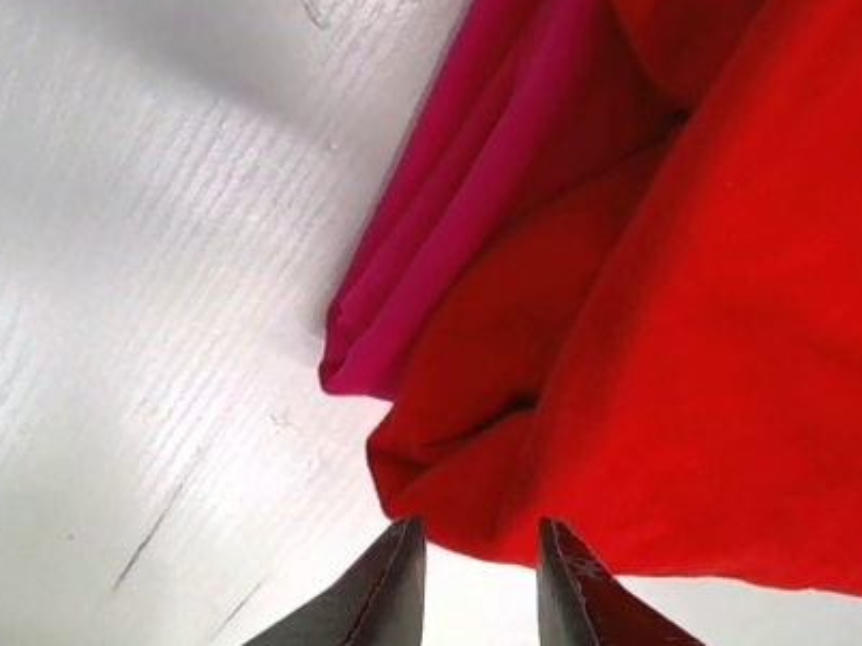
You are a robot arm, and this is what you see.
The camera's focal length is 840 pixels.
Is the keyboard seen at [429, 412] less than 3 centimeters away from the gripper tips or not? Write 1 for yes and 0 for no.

I can't see the keyboard here.

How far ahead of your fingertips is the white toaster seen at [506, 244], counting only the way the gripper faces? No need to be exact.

This photo doesn't show any white toaster.

At which pixel can you see a magenta-pink t-shirt, and how far away, in centimeters?

[485, 166], 16 centimeters

